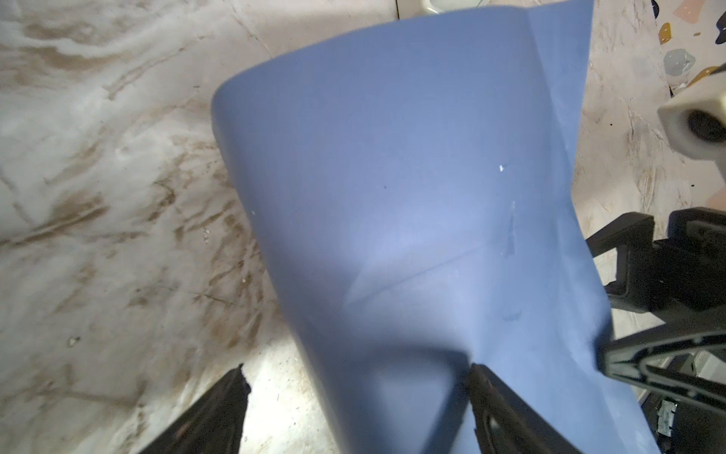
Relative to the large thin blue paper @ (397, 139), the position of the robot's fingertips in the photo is lower.
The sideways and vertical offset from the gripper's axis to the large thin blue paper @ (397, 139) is 14 mm right and 78 mm up.
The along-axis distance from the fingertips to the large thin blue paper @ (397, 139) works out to 26 mm.
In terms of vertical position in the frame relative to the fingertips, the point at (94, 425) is further down.
